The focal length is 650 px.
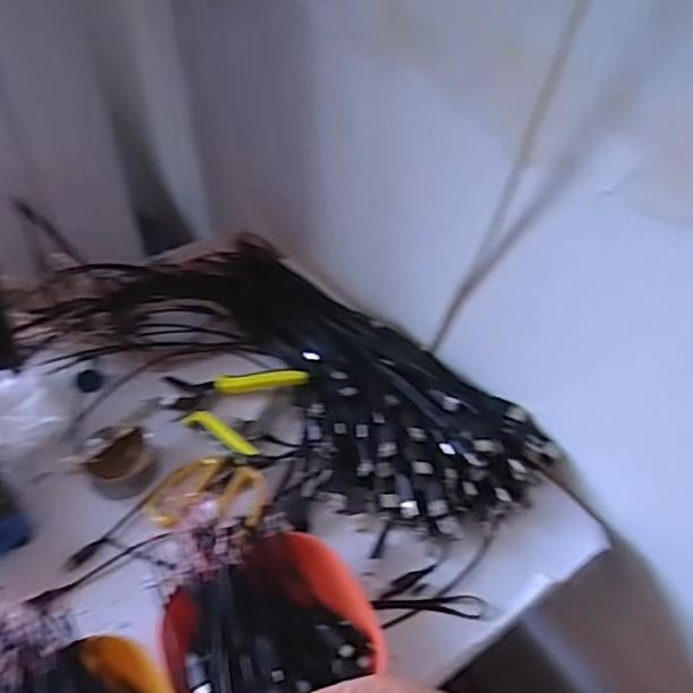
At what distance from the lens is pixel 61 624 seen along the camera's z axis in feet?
1.45

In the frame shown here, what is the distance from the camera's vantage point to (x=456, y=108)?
475 millimetres

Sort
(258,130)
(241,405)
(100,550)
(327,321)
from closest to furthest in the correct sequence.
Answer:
(100,550), (241,405), (327,321), (258,130)

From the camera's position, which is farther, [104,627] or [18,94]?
[18,94]

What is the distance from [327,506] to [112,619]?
18.0 centimetres

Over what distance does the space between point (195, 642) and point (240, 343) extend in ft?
1.02

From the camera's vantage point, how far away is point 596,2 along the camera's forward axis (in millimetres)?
341

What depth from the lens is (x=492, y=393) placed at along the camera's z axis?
1.939ft

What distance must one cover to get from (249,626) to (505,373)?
30.0 cm

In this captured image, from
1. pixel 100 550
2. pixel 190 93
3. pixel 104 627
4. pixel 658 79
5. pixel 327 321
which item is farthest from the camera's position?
pixel 190 93

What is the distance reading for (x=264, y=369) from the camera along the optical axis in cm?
64.1

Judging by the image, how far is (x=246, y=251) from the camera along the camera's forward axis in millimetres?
790

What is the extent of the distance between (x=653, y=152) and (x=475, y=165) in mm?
136

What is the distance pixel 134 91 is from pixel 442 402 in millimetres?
739

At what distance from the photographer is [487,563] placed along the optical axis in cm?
50.7

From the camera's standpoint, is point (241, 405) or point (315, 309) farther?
point (315, 309)

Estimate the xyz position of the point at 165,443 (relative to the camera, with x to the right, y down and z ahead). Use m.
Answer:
(-0.161, 0.086, 0.579)

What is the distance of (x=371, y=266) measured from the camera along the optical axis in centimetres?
66.6

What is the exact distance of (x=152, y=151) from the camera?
1070 mm

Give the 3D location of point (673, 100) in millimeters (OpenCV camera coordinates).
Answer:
(176, -133, 349)

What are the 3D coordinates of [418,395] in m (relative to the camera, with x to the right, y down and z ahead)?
(0.066, 0.045, 0.593)

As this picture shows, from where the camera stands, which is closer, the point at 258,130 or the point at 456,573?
the point at 456,573

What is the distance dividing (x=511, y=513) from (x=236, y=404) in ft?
0.88
